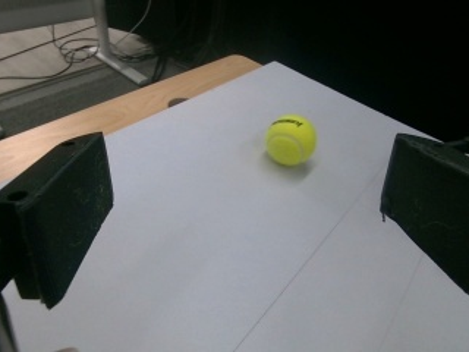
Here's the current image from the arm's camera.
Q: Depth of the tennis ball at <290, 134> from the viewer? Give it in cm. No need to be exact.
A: 39
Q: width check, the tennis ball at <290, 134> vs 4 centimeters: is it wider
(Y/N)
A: Y
